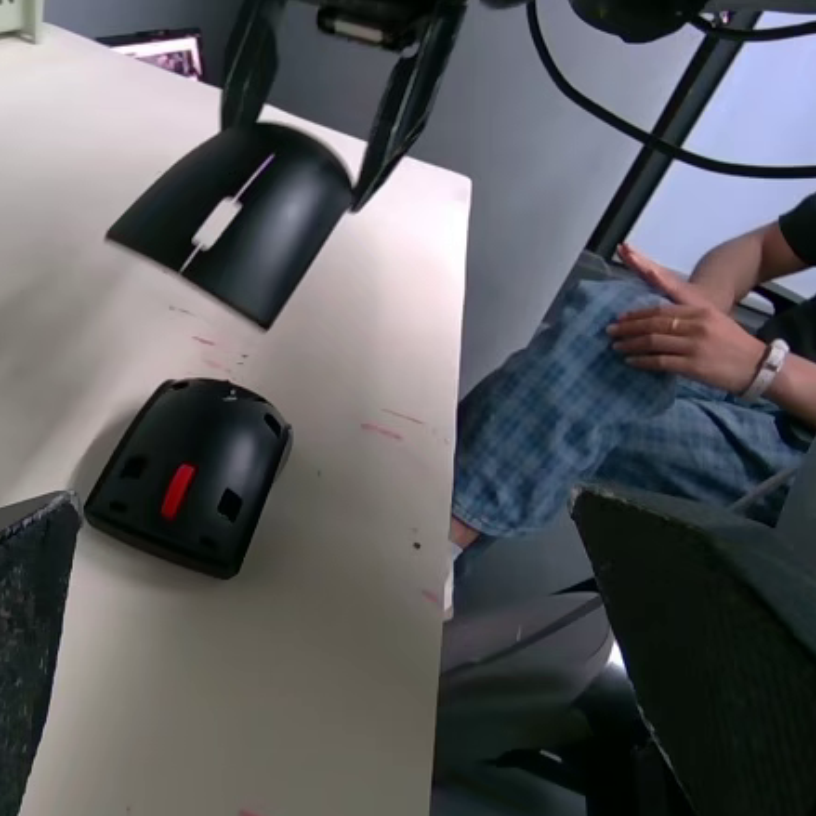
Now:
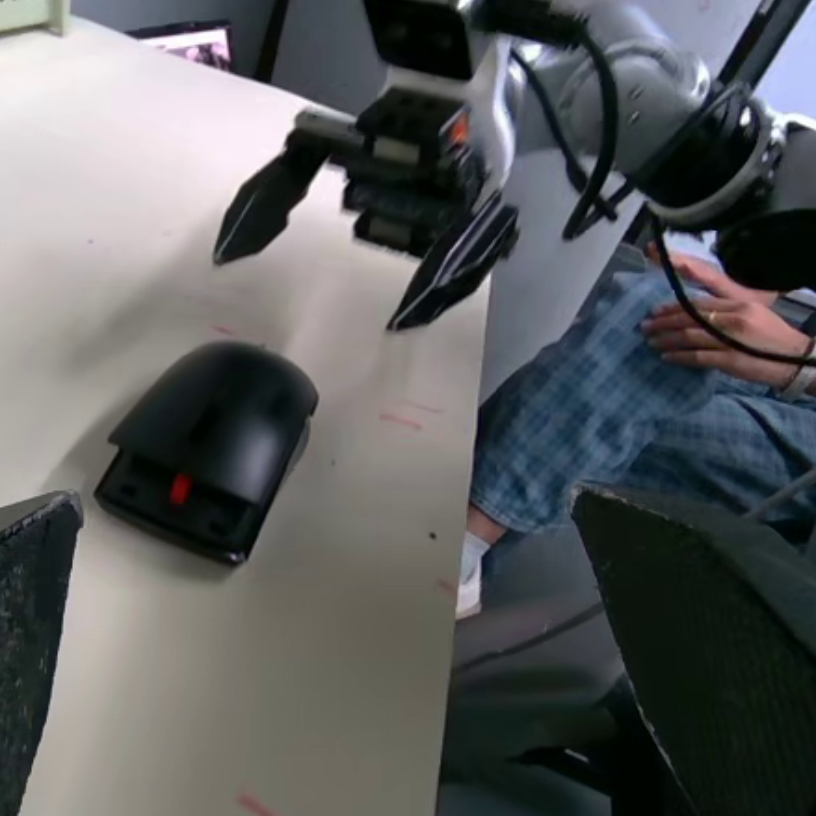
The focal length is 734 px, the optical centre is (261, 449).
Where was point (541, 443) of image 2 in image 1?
[512, 447]
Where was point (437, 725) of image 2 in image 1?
[427, 732]
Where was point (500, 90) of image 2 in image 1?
moved
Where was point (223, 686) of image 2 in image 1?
[218, 699]
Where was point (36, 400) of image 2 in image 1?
[21, 414]
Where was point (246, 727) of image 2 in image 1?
[241, 739]
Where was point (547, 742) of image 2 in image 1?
[523, 744]
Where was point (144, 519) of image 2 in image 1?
[134, 533]
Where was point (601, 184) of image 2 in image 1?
moved
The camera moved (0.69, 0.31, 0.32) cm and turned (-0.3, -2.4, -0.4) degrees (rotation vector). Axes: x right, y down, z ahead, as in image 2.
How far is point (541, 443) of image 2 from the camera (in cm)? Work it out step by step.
In image 1: (512, 447)
Lens distortion: small
Without the rotation = (512, 447) rotated by (0.3, 2.4, 0.4) degrees = (547, 445)
Parallax in x = 547 - 541 = 6 px, too small to triangulate
Depth by eye ≈ 89.8 cm
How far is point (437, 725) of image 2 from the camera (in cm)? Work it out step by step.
In image 1: (427, 732)
Lens distortion: small
Without the rotation = (427, 732) rotated by (0.3, 2.4, 0.4) degrees = (457, 732)
Parallax in x = 457 - 437 = 20 px
Pixels from centre = 457 - 261 = 196 px
Depth = (focal length × move right - pixels from centre × move ahead) / parallax = (734 × 0.69 - 196 × 0.32) / 20 = (506.46 - 62.72) / 20 = 443.74 / 20 = 22.2 cm
